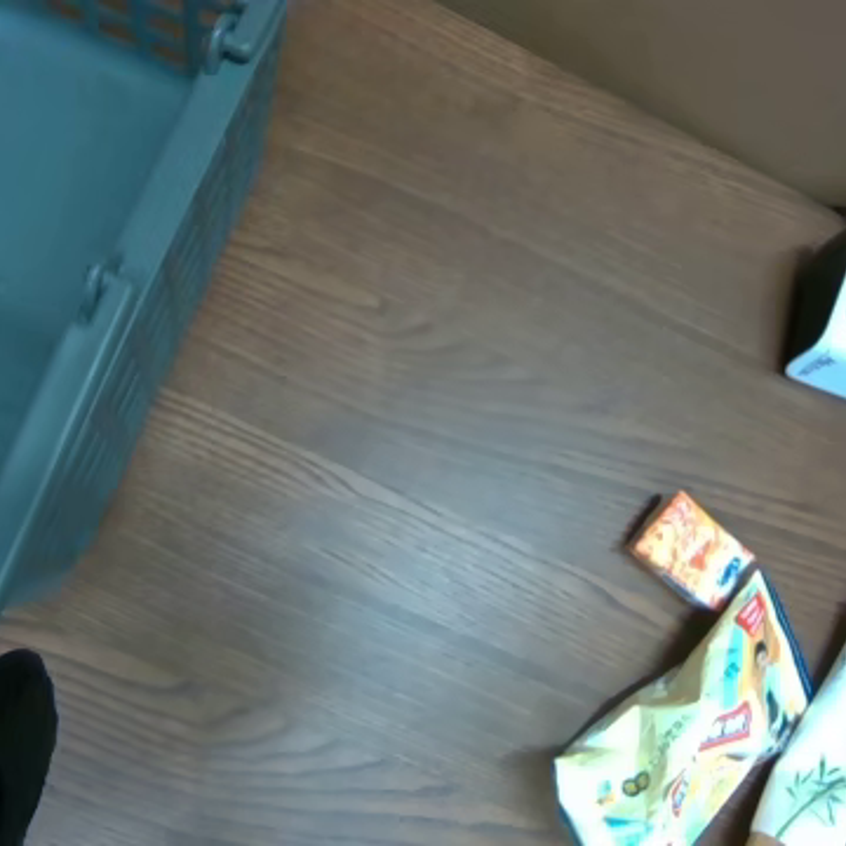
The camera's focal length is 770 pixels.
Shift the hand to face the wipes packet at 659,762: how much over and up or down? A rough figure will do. Shift 136 mm right and 327 mm down.
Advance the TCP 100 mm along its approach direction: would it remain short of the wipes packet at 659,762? Yes
